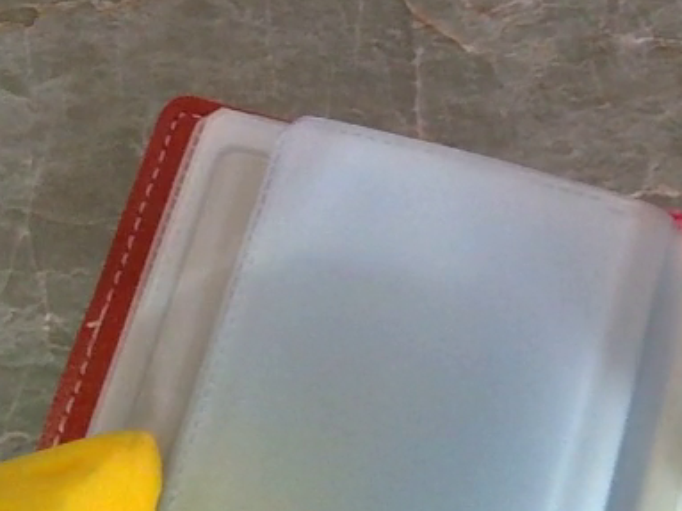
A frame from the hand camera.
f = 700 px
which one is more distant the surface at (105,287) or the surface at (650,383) The surface at (105,287).
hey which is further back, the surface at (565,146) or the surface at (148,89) The surface at (148,89).
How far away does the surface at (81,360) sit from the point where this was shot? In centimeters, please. ~12.5 cm.
